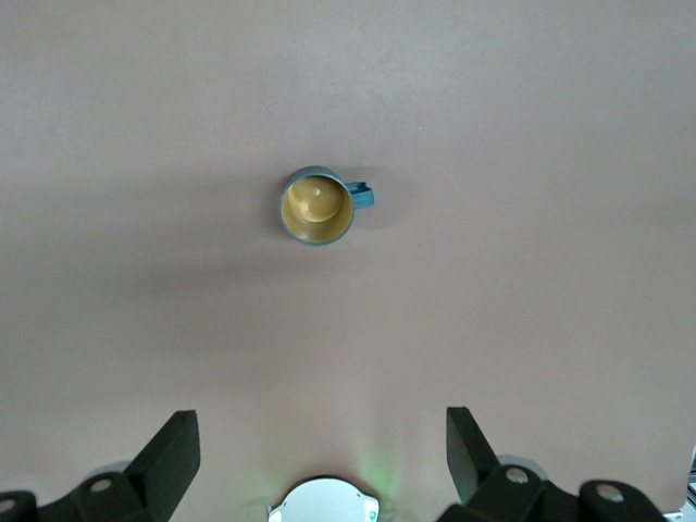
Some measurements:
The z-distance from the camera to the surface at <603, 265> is 61 cm.
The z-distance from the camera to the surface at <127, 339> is 60 cm.
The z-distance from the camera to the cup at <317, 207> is 53 cm.
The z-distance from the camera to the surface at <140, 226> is 54 cm.
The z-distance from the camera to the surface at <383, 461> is 71 cm.
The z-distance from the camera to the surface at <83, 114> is 49 cm.
